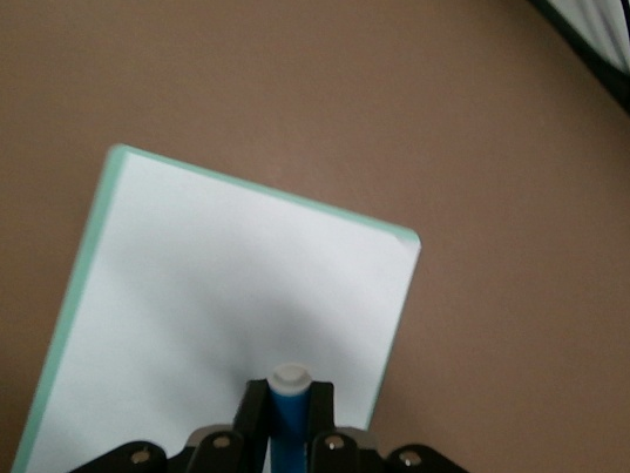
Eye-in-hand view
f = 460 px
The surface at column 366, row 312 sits 12.3 in from the camera.
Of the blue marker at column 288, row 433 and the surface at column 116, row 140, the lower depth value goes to the blue marker at column 288, row 433.
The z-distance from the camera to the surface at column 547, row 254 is 12.7 in.
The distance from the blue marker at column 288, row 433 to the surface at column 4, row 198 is 10.7 in.
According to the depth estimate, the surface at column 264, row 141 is 12.5 in from the camera.
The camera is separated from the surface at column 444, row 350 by 12.4 in.
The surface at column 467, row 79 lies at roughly 12.8 in from the camera.
